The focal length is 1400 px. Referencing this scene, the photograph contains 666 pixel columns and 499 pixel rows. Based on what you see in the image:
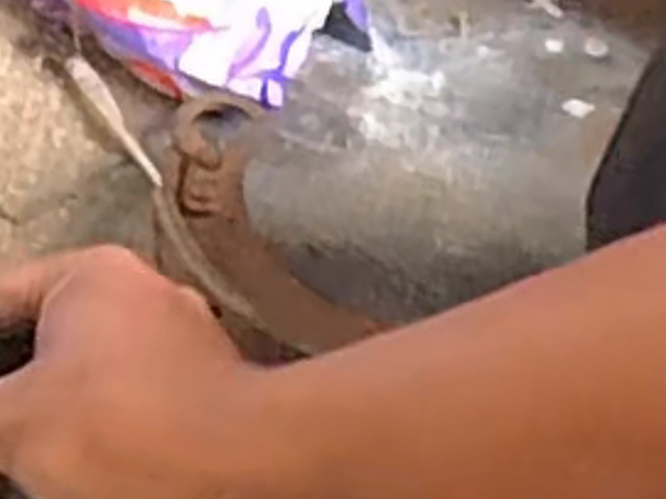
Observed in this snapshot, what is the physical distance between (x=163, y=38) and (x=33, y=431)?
1.042 ft

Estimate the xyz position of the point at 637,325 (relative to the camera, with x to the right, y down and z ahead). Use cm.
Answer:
(6.8, 1.7, 31.2)

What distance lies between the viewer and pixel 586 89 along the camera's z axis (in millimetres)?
702

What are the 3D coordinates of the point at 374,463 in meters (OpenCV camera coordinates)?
(0.010, 0.051, 0.336)

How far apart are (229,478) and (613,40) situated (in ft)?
1.462

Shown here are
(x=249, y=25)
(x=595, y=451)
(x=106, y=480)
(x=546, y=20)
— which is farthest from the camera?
(x=546, y=20)

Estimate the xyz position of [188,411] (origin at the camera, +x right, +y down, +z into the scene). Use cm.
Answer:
(-3.7, 4.2, 35.9)

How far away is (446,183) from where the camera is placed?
64.3 cm

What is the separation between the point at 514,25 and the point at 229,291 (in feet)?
0.892

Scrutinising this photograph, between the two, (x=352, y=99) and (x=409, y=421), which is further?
(x=352, y=99)

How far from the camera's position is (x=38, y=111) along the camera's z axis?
0.660 meters

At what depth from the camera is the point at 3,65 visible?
26.83 inches

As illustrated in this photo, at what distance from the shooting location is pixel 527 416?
322 millimetres

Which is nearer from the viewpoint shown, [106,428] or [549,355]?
[549,355]

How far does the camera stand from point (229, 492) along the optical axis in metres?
0.352

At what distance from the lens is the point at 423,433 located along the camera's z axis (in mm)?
333

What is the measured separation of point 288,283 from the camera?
0.561 meters

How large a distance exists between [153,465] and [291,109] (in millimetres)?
334

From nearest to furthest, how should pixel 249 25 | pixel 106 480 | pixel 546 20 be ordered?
pixel 106 480, pixel 249 25, pixel 546 20

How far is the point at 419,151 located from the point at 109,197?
0.478 ft

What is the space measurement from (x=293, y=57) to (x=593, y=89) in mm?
156

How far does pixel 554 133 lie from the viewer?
670mm

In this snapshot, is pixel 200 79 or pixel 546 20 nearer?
pixel 200 79
